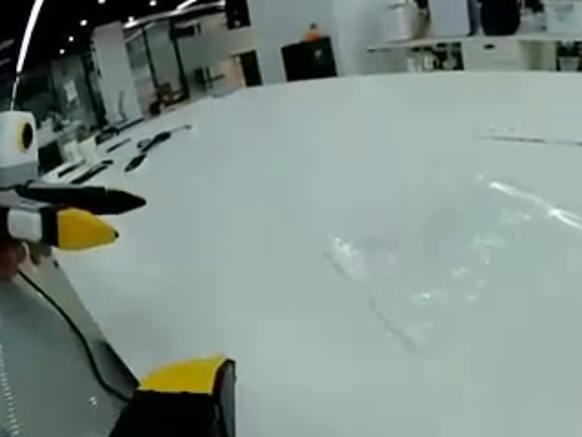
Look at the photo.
How much distance lies between the surface at <139, 323> and the surface at <115, 173>, point to point (meters)?
Answer: Approx. 0.71 m
If you measured from the camera, would the surface at <139, 323> or the surface at <515, 290> be closer?
Answer: The surface at <515, 290>
Depth of the surface at <451, 17> from the viewer (meters)?
Answer: Approx. 2.20 m
Which one's further back, the surface at <137, 346> or the surface at <188, 268>?
Answer: The surface at <188, 268>
Which one is more distant from the lens: the surface at <115, 173> or the surface at <208, 292>?
Answer: The surface at <115, 173>
distance the surface at <451, 17> and the surface at <515, 290>
Give it in meters.
Answer: Approx. 2.57 m
Can you measure the surface at <137, 346> to the surface at <188, 268> (meters)?
Answer: Approx. 0.13 m
